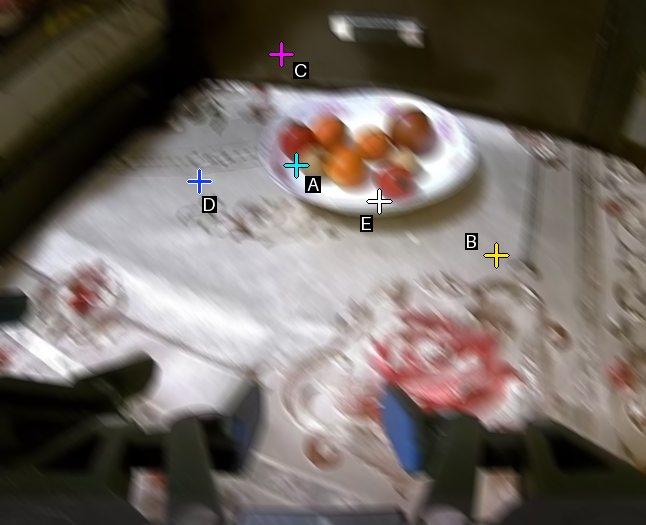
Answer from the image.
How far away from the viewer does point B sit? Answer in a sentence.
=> In this image, the depth of point B is roughly 29.5 centimetres.
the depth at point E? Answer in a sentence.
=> The distance from the camera to point E is 33.6 centimetres.
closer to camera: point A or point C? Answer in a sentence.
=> Comparing how far point A and point C are from the camera, the nearer is point A.
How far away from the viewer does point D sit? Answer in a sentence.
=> The estimated depth of point D from the camera is 38.9 centimetres.
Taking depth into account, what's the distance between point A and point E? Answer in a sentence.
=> The straight-line distance between point A and point E is 8.6 centimetres.
